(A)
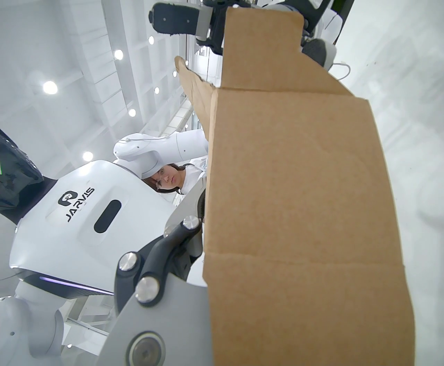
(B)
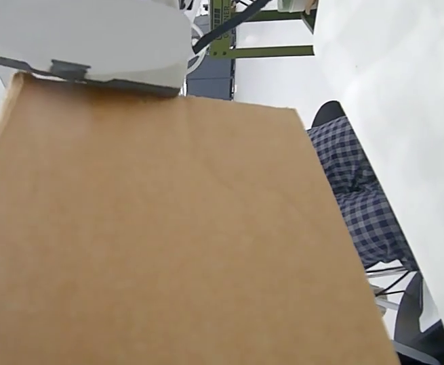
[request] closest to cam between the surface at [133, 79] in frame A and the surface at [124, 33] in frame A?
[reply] The surface at [124, 33] in frame A sits closer.
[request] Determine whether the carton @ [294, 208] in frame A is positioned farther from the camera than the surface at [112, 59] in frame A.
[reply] no
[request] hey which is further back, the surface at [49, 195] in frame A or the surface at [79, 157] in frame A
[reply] I think the surface at [79, 157] in frame A.
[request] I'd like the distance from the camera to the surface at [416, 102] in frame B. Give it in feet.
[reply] About 1.0 feet.
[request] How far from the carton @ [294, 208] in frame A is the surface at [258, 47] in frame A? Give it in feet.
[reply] Just about 0.2 feet.
